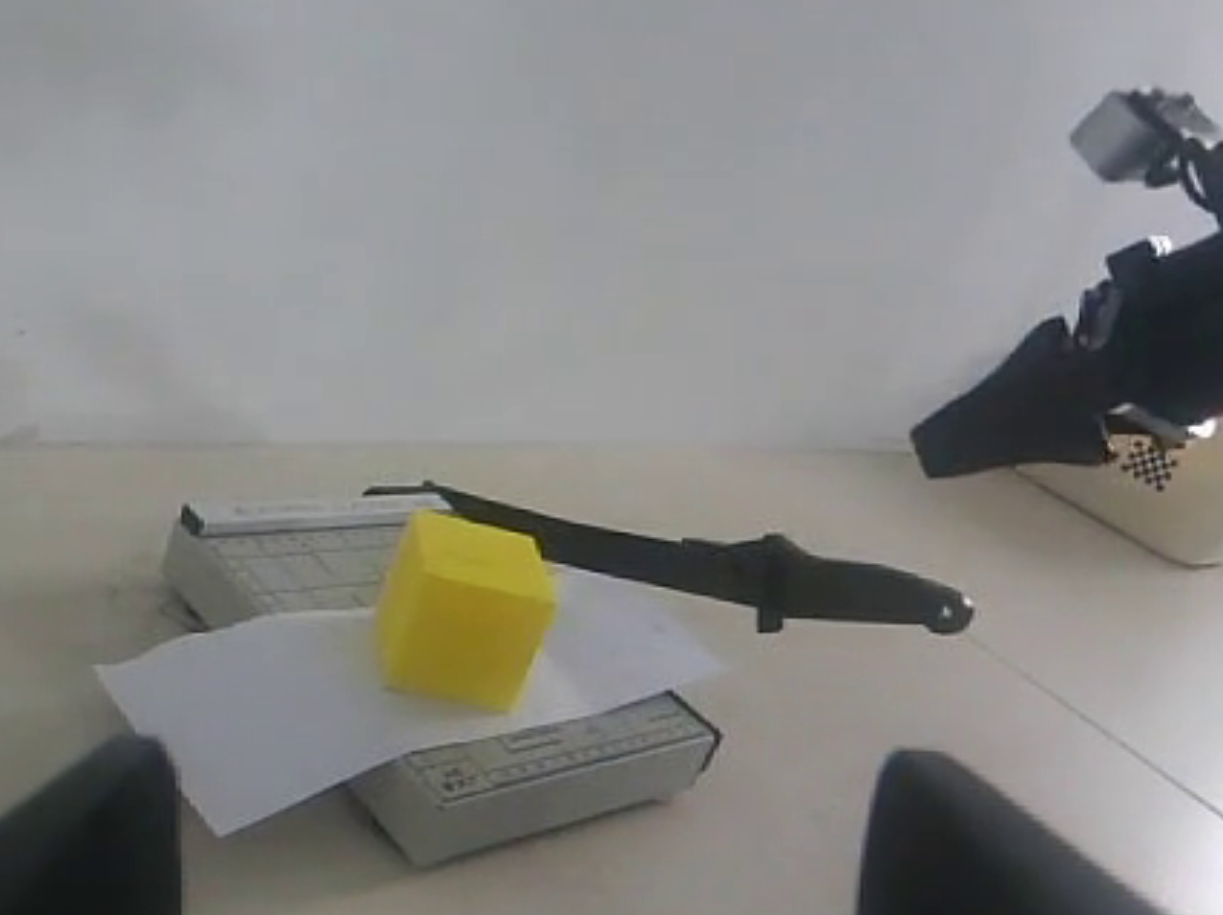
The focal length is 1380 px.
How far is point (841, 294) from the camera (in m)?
1.168
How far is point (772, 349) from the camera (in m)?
1.152
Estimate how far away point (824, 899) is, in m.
0.650
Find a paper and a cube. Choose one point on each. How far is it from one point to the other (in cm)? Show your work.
Paper: pixel (271, 712), depth ≈ 57.5 cm
Cube: pixel (470, 591), depth ≈ 59.2 cm
Offset across the image ≈ 9.5 cm
Depth offset = 59.2 - 57.5 = 1.7 cm
Total distance = sqrt(offset across the image^2 + depth offset^2) = sqrt(9.5^2 + 1.7^2) = 9.7 cm
